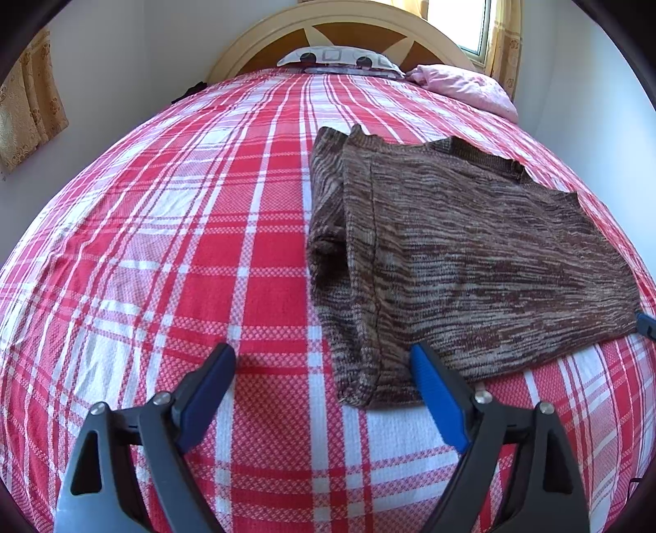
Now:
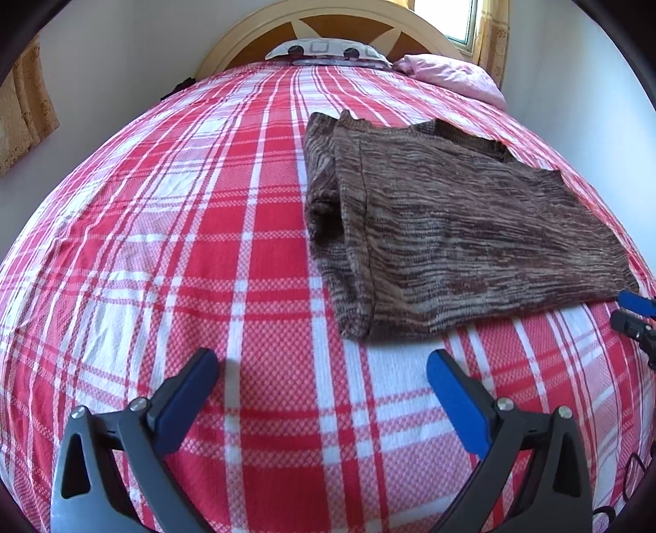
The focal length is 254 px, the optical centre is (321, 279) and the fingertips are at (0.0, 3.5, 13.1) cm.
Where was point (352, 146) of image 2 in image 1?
[363, 169]
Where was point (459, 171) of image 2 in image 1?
[477, 198]
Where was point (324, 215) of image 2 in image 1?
[328, 255]
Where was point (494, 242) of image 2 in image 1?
[511, 284]
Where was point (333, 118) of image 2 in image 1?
[343, 134]
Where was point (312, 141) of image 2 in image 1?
[319, 161]
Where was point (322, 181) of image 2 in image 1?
[328, 211]
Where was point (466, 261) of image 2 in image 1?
[479, 310]
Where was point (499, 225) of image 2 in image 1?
[518, 265]
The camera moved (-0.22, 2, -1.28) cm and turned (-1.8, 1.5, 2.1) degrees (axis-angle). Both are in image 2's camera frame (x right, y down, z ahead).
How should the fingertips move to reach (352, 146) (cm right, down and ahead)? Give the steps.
Same point in image 1: (363, 169)
Lens distortion: too large to triangulate
Depth by eye ~ 18.6 cm
Right of the camera ~ 2.6 cm
Down from the camera ~ -10.8 cm
From the fingertips = (right, down, depth) - fingertips = (2.6, -10.8, 18.6) - (0.0, 3.5, 13.1) = (2.6, -14.3, 5.5) cm
Between the fingers? no
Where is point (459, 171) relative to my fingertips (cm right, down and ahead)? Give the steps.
Same point in image 1: (477, 198)
Lens distortion: too large to triangulate
Depth by eye ~ 19.7 cm
Right of the camera ~ 13.0 cm
Down from the camera ~ -10.1 cm
From the fingertips = (right, down, depth) - fingertips = (13.0, -10.1, 19.7) - (0.0, 3.5, 13.1) = (13.0, -13.6, 6.6) cm
Between the fingers? no
